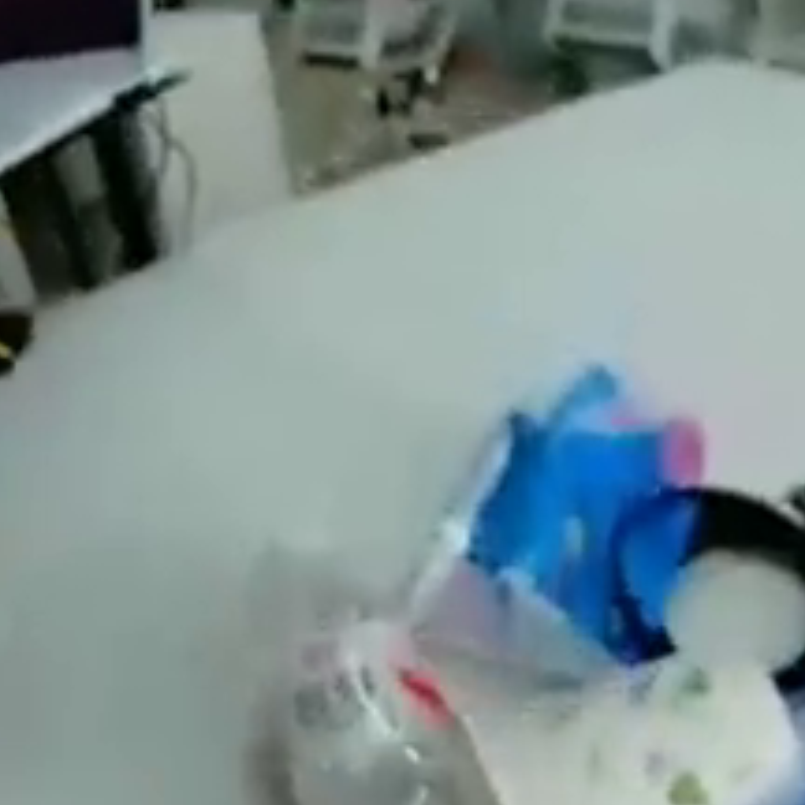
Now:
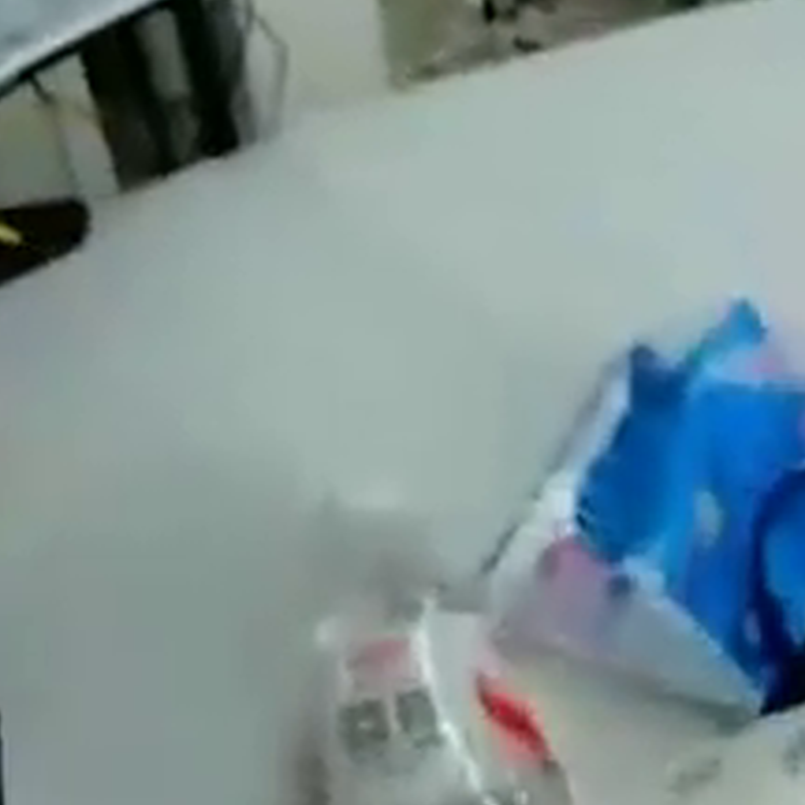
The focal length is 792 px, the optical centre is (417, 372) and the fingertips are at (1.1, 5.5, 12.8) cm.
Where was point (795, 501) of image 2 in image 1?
[647, 522]
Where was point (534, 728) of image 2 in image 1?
[440, 695]
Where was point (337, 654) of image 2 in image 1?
[287, 659]
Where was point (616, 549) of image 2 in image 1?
[498, 565]
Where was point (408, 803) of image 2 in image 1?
[348, 757]
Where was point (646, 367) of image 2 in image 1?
[522, 429]
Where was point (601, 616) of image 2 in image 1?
[499, 622]
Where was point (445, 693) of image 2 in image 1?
[370, 675]
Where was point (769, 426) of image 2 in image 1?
[624, 464]
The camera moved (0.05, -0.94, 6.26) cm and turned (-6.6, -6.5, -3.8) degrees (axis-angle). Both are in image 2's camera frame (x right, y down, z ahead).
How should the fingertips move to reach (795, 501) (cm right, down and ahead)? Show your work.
Same point in image 1: (647, 522)
Lens distortion: too large to triangulate
Depth: about 22.7 cm
Right of the camera: about 11.9 cm
Down from the camera: about 4.1 cm
Offset = (right, down, depth) - fingertips = (11.9, 4.1, 22.7) - (1.1, 5.5, 12.8) = (10.8, -1.4, 9.9) cm
Between the fingers? no
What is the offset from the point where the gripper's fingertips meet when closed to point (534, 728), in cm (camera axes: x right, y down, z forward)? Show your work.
Same point in image 1: (440, 695)
Lens distortion: noticeable, but triangulation still works here
With the camera's turn undone = (440, 695) rotated by (6.6, 6.5, 3.8) degrees = (510, 599)
Parallax in y = 599 - 728 = -129 px
Pixels from centre = 599 - 372 = 227 px
Depth = (focal length * move down - pixels from centre * move ahead) / parallax = (792 * (-0.94) - 227 * 6.26) / (-129) = (-744.48 - 1421.02) / (-129) = -2165.5 / (-129) = 16.8 cm
Right of the camera: about 2.7 cm
Down from the camera: about 8.2 cm
Offset = (right, down, depth) - fingertips = (2.7, 8.2, 16.8) - (1.1, 5.5, 12.8) = (1.6, 2.7, 4.0) cm
Between the fingers? no
